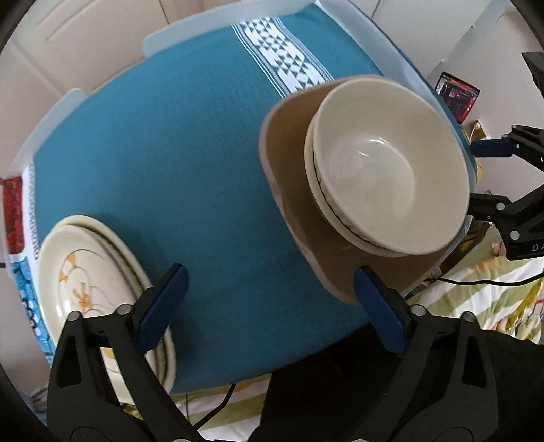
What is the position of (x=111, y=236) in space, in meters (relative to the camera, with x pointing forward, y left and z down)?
(0.141, 0.136, 0.019)

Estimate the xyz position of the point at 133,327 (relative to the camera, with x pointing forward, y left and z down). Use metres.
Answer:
(0.060, 0.054, 0.044)

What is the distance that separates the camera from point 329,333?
16.6 cm

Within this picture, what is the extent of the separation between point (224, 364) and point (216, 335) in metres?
0.033

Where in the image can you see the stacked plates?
(92, 289)

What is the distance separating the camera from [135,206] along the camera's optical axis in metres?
0.172

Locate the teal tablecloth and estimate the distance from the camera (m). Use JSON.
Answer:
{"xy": [177, 163], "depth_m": 0.180}

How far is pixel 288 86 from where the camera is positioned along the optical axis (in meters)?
0.199

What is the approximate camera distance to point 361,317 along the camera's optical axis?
16.9 cm

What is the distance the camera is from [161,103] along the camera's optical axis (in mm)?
189

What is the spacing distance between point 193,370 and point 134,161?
0.219 m

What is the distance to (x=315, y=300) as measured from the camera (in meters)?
0.170

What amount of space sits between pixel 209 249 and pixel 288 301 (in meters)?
0.081

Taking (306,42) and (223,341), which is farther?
(306,42)

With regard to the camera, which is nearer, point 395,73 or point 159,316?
point 159,316

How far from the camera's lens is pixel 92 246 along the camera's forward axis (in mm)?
132

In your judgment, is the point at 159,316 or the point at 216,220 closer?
the point at 159,316

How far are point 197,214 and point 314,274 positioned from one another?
0.115 m

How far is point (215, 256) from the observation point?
0.171 meters

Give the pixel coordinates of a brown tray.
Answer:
[289, 190]
